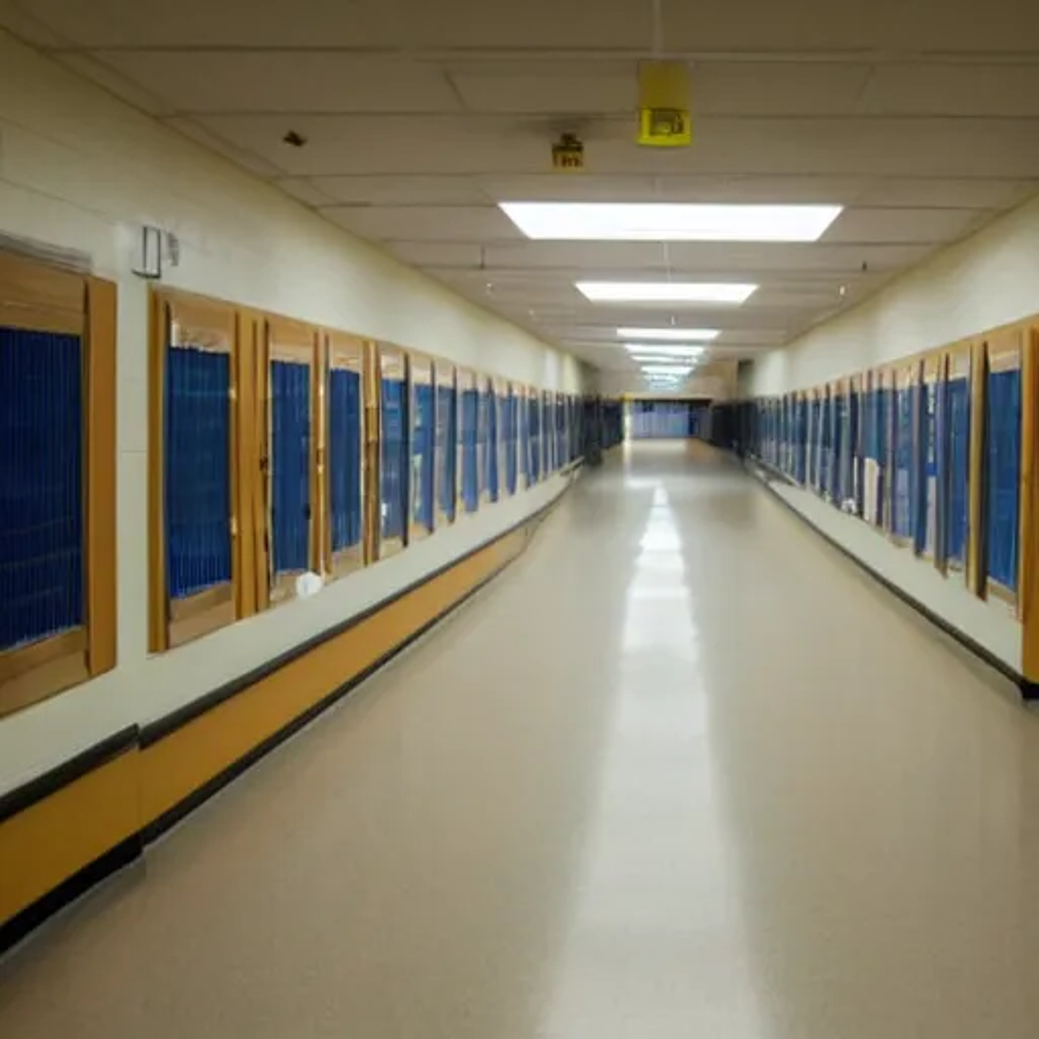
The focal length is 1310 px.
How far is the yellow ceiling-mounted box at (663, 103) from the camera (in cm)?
415.2
